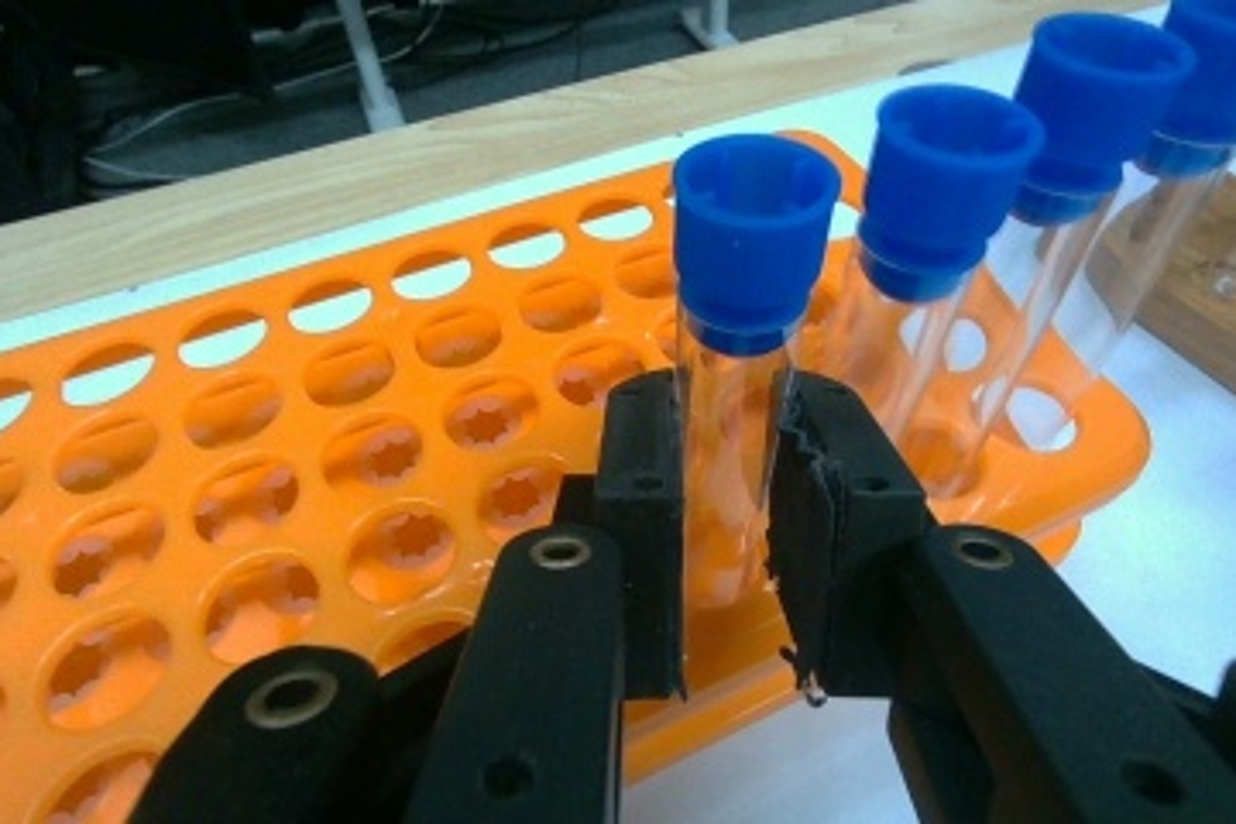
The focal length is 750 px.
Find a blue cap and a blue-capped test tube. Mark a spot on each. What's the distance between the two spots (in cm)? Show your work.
Blue cap: at (760, 180), depth ≈ 6.6 cm
Blue-capped test tube: at (1107, 66), depth ≈ 7.9 cm
Gap in the image plane ≈ 4.2 cm
Depth gap = 7.9 − 6.6 = 1.3 cm
Distance = √(gap in the image plane² + depth gap²) = √(4.2² + 1.3²) = 4.4 cm
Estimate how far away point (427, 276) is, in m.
0.172
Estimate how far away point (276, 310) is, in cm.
16.1
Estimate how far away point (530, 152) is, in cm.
32.5
